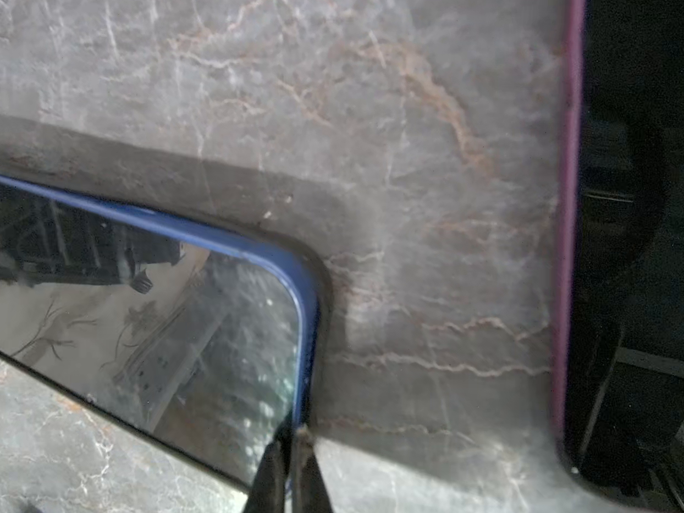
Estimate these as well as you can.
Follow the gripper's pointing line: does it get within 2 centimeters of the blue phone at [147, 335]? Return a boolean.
false
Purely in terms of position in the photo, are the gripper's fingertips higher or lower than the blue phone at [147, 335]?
The gripper's fingertips are lower in the photo.
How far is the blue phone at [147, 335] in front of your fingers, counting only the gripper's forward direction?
28 millimeters in the pointing direction.
